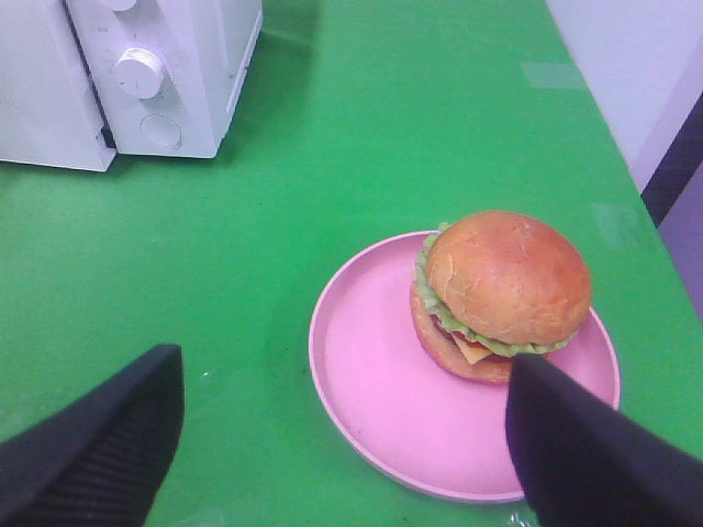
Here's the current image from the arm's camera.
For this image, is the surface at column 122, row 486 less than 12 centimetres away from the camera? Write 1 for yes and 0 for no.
1
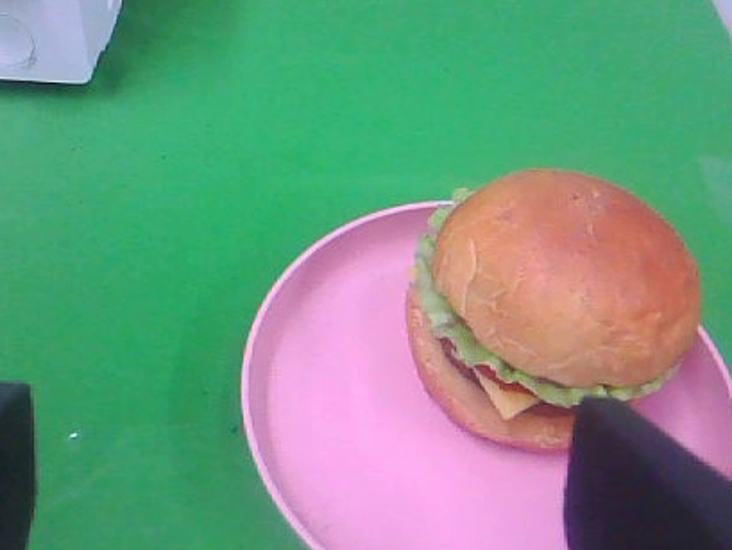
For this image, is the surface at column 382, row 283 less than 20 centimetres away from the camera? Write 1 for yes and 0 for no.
0
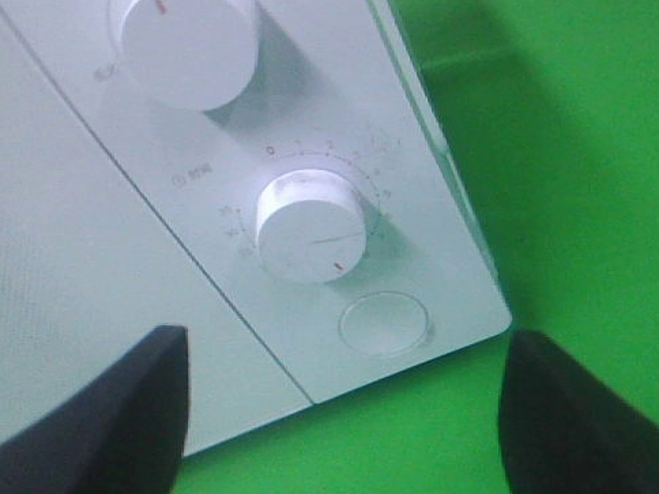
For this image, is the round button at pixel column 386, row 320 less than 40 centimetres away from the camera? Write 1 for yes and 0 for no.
1
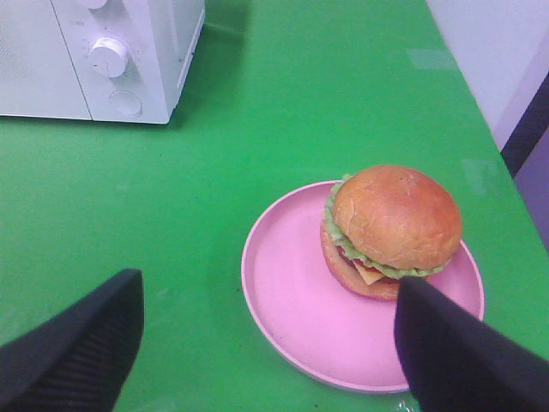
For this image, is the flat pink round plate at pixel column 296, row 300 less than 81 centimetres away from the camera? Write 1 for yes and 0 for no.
1
